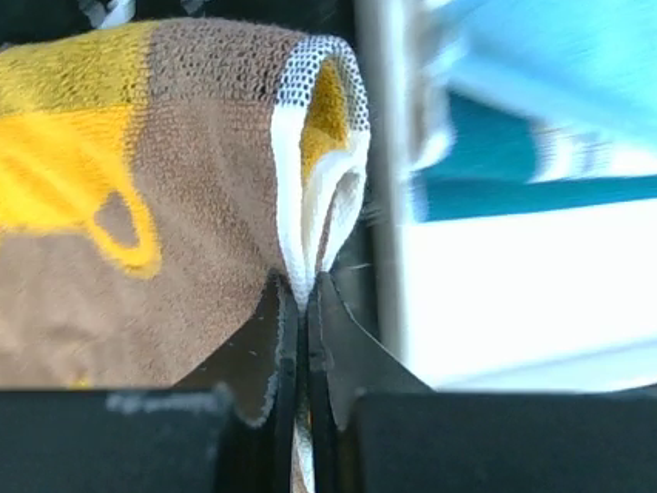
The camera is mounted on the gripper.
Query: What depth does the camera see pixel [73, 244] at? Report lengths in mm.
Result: 197 mm or so.
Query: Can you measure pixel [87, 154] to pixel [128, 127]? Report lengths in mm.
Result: About 21 mm, straight-line.
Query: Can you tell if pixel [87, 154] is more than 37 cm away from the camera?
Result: No
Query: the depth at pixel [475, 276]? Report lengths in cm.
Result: It's 25.9 cm away.
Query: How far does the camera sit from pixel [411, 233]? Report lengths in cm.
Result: About 24.4 cm.
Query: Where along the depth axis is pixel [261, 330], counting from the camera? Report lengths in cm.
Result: It's 10.4 cm away.
